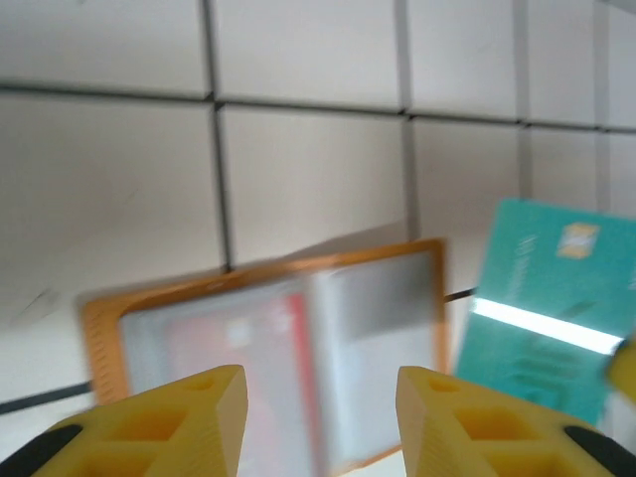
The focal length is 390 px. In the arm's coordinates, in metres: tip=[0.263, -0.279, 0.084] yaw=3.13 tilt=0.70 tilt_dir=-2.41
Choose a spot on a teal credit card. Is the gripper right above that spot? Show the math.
Teal credit card: pixel (553, 312)
Going straight down, the gripper lands at: (233, 330)
Gap right in the picture ≈ 0.096 m
Gap up in the picture ≈ 0.008 m
Picture right, in the arm's axes = (cos(yaw), sin(yaw)) = (cos(3.13), sin(3.13)) = (-1.000, 0.012)
Picture up, in the arm's axes = (-sin(yaw), cos(yaw)) = (-0.012, -1.000)
Move = gap right × picture right + gap up × picture up = 0.096 × (-1.000, 0.012) + 0.008 × (-0.012, -1.000) = (-0.096, -0.007) m
Target = tip + move = (0.263, -0.279) + (-0.096, -0.007) = (0.167, -0.286) m
Distance to move = √((-0.096)² + (-0.007)²) = 0.096 m
Lined up (within 0.02 m)? 0.096 ≥ 0.02, so no
